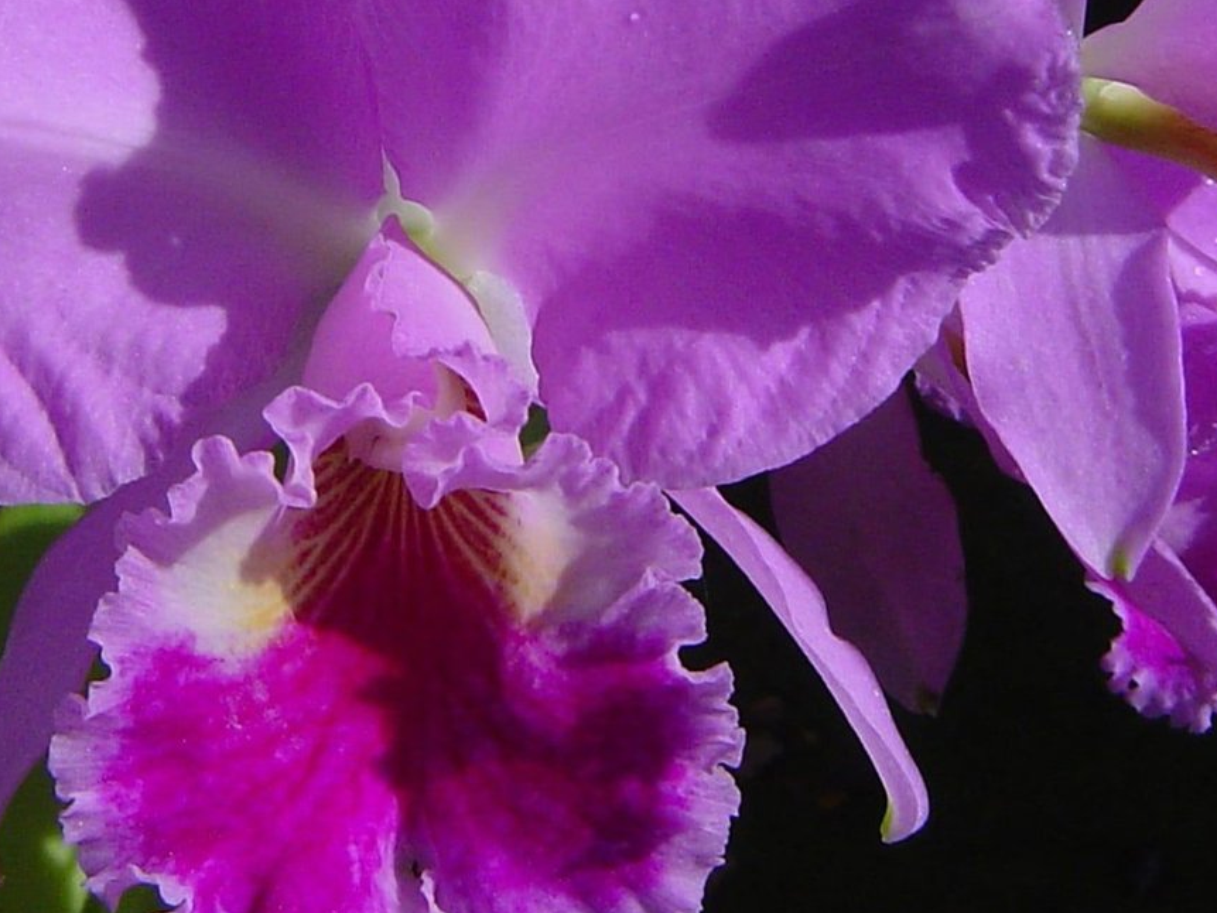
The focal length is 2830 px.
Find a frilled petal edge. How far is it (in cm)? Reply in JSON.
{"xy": [404, 728], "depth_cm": 28.9}
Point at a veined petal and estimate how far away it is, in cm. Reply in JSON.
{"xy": [6, 101], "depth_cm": 28.6}
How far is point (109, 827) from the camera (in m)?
0.279
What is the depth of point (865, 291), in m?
0.284
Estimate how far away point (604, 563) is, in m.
0.290
